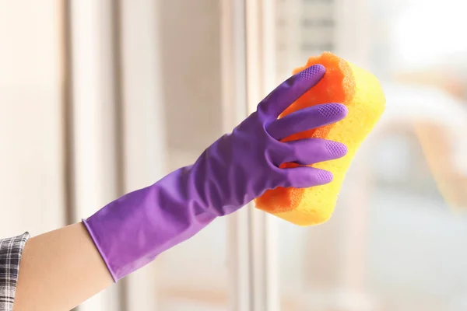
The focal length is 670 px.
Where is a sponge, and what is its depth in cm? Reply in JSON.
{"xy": [342, 131], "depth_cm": 70.1}
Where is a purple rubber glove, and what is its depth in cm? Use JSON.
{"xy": [219, 179], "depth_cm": 69.9}
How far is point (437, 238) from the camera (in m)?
0.892
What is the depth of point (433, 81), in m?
0.881
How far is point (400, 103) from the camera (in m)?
0.899
